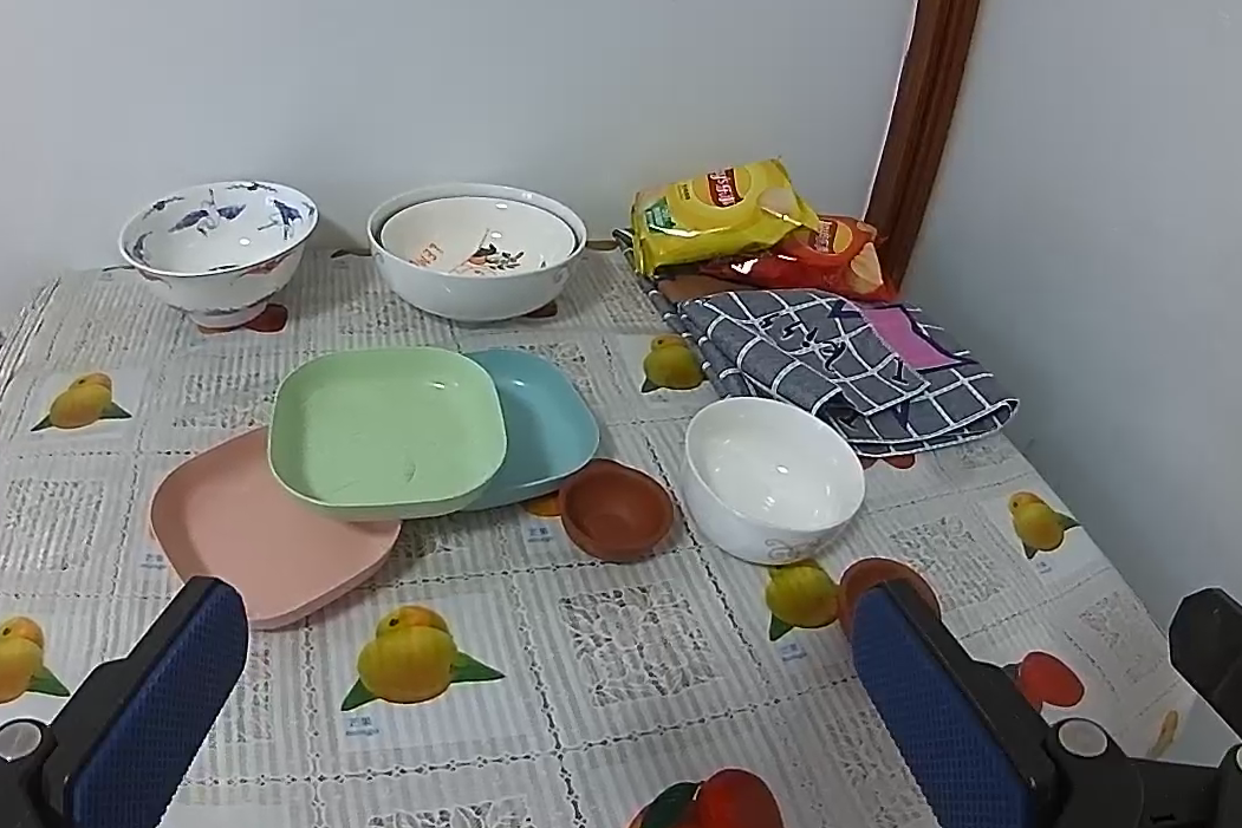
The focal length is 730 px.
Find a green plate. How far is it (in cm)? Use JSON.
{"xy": [376, 432], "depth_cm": 45.7}
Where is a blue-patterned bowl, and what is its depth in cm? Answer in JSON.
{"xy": [219, 246], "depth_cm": 63.9}
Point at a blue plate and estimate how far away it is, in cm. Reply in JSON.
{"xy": [553, 432], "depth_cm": 51.8}
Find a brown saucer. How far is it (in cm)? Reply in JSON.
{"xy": [619, 513], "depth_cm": 46.2}
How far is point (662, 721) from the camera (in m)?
0.351
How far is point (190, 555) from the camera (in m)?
0.394
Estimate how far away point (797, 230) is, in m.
0.667
